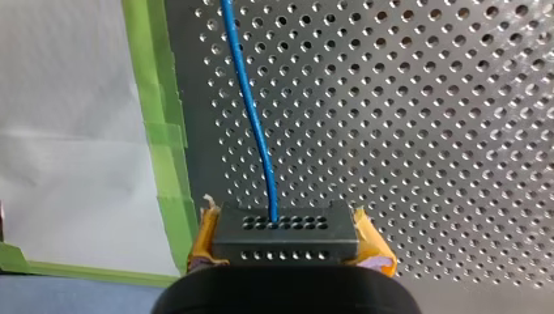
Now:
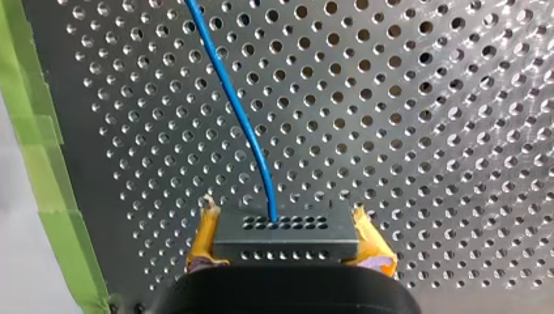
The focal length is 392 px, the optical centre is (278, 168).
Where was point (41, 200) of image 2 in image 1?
[161, 188]
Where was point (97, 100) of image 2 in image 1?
[221, 116]
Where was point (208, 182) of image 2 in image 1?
[304, 186]
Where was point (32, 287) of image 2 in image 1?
[140, 251]
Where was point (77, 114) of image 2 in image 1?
[203, 126]
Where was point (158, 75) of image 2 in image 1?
[276, 101]
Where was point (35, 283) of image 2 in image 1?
[144, 249]
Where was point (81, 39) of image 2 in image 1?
[216, 70]
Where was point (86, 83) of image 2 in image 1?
[214, 102]
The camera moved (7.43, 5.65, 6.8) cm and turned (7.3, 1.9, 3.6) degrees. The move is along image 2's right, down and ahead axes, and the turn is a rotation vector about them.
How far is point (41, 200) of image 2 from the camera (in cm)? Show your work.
Match in image 1: (161, 188)
Lens distortion: small
Corrected for the turn = (161, 188) rotated by (-7.3, -1.9, -3.6) degrees = (148, 247)
Parallax in x = 148 - 41 = 107 px
Pixels from centre = 148 - 278 = -130 px
Depth = (focal length × move right - pixels from centre × move ahead) / parallax = (392 × 7.43 - (-130) × 6.8) / 107 = (2912.56 - (-884)) / 107 = 3796.56 / 107 = 35.5 cm
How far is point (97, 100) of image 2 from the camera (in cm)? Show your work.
Match in image 1: (221, 116)
Lens distortion: small
Corrected for the turn = (221, 116) rotated by (-7.3, -1.9, -3.6) degrees = (207, 170)
Parallax in x = 207 - 97 = 110 px
Pixels from centre = 207 - 278 = -71 px
Depth = (focal length × move right - pixels from centre × move ahead) / parallax = (392 × 7.43 - (-71) × 6.8) / 110 = (2912.56 - (-482.8)) / 110 = 3395.36 / 110 = 30.9 cm
